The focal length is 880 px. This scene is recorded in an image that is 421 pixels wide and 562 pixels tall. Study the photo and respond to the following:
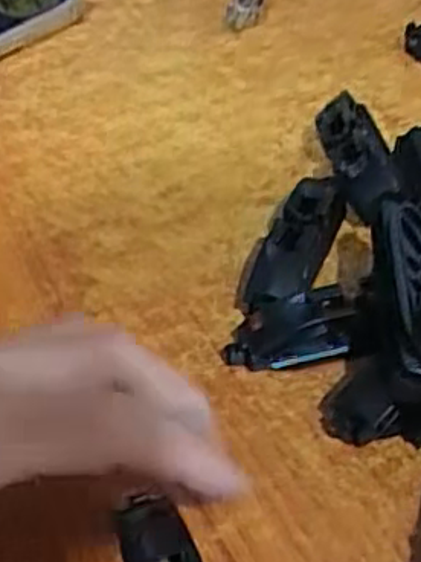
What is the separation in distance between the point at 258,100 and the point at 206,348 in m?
0.153

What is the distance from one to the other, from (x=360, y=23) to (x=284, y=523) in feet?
0.937

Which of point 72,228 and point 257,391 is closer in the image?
point 257,391

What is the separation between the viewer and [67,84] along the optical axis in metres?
0.423

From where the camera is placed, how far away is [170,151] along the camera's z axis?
1.245 feet

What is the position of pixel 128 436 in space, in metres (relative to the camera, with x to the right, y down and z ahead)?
(-0.018, 0.035, 0.195)

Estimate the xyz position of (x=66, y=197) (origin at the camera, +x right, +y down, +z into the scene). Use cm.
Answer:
(-5.9, -3.4, 35.9)

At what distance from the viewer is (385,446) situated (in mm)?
262

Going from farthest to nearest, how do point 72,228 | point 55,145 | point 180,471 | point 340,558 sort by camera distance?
point 55,145 → point 72,228 → point 340,558 → point 180,471

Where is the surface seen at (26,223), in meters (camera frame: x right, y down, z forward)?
(-0.073, -0.023, 0.349)

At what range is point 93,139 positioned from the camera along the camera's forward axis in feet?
1.270

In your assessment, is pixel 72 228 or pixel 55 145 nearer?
pixel 72 228

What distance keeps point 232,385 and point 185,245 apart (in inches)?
2.80

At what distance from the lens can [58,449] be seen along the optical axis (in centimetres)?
18.8

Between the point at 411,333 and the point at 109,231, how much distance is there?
0.450 ft

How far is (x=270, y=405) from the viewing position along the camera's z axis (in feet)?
0.903

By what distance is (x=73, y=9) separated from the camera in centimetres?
46.6

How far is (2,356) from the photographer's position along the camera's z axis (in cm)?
20.6

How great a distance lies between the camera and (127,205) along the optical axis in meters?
0.351

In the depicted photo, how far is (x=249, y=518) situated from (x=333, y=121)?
17.4cm

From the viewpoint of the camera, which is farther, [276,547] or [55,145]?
[55,145]

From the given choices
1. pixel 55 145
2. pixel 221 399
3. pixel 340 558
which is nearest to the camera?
pixel 340 558

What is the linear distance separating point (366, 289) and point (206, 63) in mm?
186
